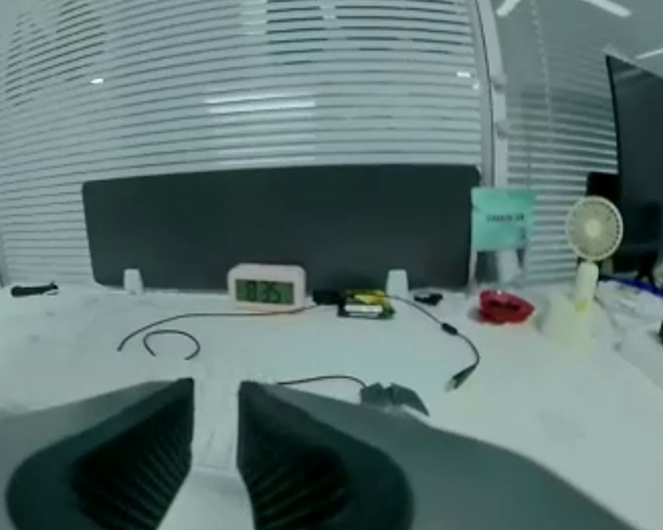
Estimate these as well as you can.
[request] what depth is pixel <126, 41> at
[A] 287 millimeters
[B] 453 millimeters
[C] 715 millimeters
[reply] B
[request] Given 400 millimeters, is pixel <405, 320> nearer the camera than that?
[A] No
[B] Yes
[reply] A
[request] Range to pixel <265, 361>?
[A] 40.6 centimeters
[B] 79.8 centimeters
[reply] A
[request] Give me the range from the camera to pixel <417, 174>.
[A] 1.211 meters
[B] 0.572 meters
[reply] B
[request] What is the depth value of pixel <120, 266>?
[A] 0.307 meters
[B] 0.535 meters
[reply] B
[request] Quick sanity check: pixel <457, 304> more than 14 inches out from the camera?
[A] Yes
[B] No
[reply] A
